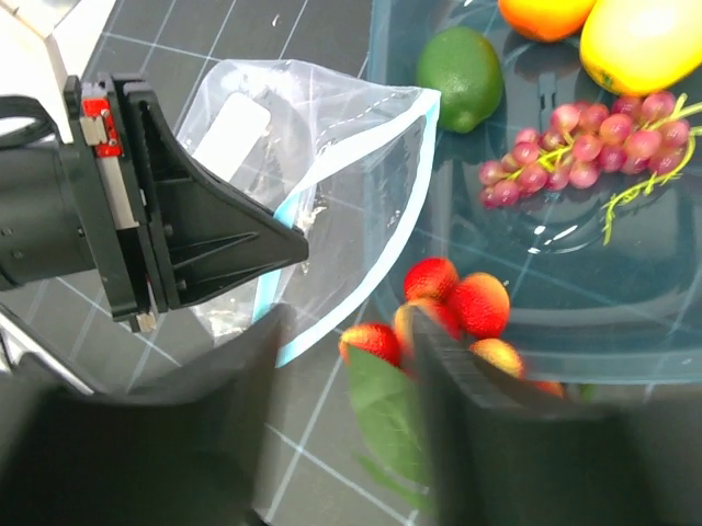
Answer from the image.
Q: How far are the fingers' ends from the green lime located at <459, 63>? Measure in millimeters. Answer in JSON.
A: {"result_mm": 255}
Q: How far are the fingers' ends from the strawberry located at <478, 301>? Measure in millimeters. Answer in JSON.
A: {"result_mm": 130}
